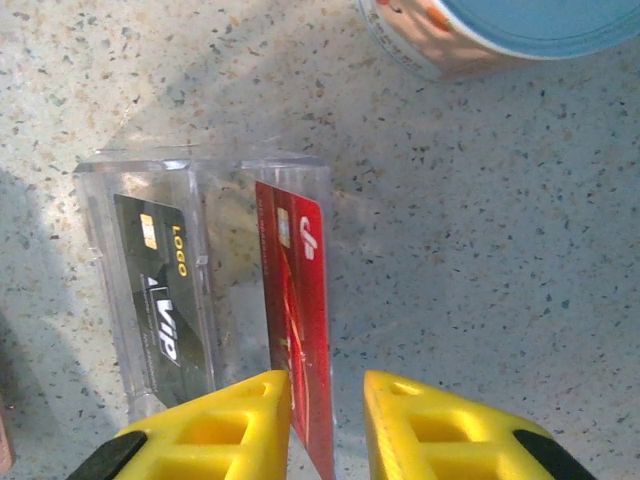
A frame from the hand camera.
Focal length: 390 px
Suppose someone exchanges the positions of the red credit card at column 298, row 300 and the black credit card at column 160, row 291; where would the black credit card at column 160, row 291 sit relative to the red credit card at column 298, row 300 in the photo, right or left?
right
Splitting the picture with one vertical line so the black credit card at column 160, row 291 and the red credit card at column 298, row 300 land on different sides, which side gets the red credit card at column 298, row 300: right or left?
right
